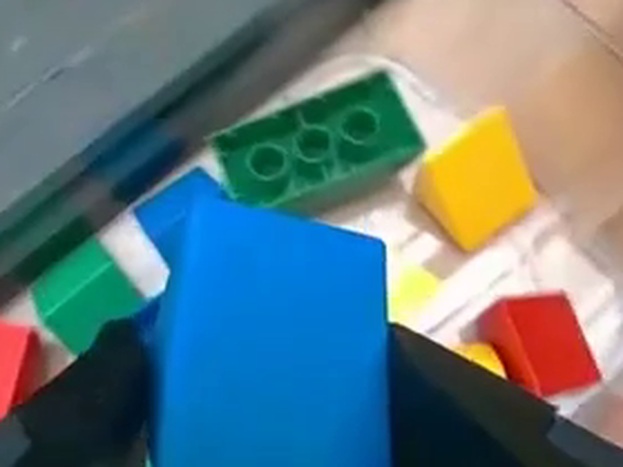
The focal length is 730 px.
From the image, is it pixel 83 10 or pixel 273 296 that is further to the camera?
pixel 83 10

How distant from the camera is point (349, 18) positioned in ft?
0.900

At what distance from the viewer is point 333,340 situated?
97 millimetres

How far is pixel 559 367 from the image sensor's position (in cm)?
21.6

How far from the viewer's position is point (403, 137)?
0.808ft

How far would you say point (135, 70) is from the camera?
9.43 inches

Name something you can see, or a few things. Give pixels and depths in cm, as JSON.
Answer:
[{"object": "blue block", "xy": [269, 354], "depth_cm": 9.4}]

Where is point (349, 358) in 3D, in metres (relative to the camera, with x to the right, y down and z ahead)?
(0.005, 0.016, 0.096)

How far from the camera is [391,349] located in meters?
0.099

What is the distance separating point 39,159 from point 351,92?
107 mm

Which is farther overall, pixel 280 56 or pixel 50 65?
pixel 50 65

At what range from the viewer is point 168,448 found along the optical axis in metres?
0.086

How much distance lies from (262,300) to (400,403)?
2.2 centimetres

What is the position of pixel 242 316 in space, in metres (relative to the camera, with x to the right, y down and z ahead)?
(-0.009, 0.011, 0.095)

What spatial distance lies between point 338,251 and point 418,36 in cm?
19.1

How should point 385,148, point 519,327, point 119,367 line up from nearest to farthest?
point 119,367 → point 519,327 → point 385,148

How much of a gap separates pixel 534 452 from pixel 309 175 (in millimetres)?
176

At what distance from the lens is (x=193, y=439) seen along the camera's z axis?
3.45 inches
